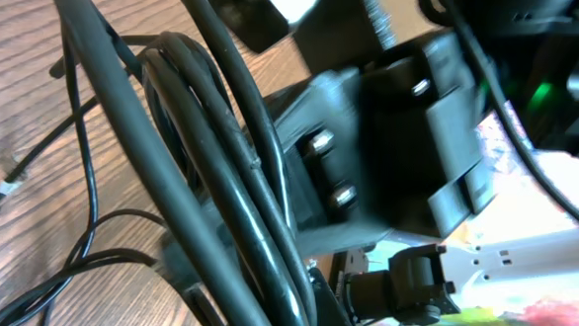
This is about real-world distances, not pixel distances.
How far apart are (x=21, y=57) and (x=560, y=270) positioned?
0.50 m

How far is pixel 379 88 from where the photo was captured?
0.11m

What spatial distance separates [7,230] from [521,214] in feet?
3.75

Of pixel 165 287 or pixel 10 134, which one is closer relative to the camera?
pixel 10 134

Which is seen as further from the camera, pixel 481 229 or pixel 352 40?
pixel 481 229

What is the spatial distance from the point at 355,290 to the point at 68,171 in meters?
0.36

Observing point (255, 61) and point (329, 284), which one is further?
point (255, 61)

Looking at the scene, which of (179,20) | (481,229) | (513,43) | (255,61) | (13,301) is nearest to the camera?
(513,43)

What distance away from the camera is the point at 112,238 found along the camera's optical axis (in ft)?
0.81

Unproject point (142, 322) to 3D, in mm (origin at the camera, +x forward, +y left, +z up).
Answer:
(243, 112, -122)

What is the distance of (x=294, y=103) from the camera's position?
10.8cm

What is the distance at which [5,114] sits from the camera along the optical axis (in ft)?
0.71

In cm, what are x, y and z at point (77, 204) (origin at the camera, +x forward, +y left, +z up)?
(23.5, 15.5, -3.1)

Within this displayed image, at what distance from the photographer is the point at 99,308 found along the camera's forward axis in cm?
22.3

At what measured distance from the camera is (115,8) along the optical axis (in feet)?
1.06

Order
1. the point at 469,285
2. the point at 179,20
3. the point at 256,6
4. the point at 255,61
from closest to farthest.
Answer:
the point at 256,6, the point at 469,285, the point at 179,20, the point at 255,61

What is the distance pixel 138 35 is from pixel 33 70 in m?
0.12

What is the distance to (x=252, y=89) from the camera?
0.08m

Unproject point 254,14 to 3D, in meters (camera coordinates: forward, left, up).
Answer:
(0.128, 0.014, 0.059)

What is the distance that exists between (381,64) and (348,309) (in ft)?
1.27

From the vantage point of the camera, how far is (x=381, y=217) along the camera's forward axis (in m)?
0.12

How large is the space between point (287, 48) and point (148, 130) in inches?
24.80

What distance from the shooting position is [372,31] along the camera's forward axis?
12.2 centimetres
